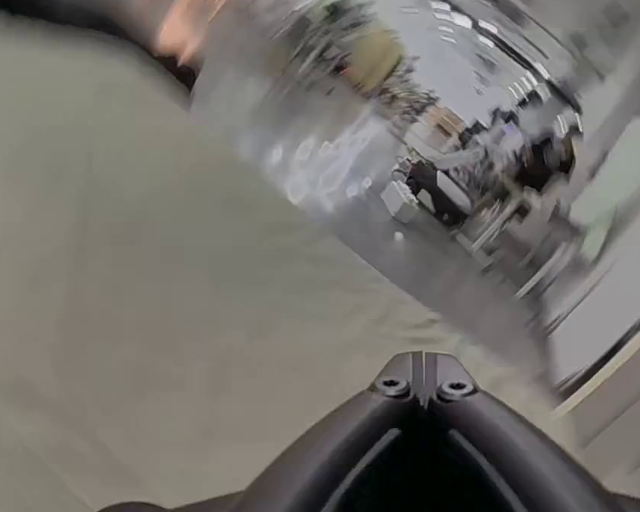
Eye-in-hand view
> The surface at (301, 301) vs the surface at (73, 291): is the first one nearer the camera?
No.
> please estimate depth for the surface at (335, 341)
Approx. 713 mm.
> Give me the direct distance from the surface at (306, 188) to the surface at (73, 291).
Approx. 2222 mm.
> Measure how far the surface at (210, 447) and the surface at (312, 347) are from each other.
Approx. 271 mm.
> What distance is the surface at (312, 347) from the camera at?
Approx. 657 mm.
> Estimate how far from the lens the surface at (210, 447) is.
Approx. 412 mm.
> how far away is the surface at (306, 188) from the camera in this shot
Approx. 2579 mm.
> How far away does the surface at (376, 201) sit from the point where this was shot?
Approx. 3560 mm.
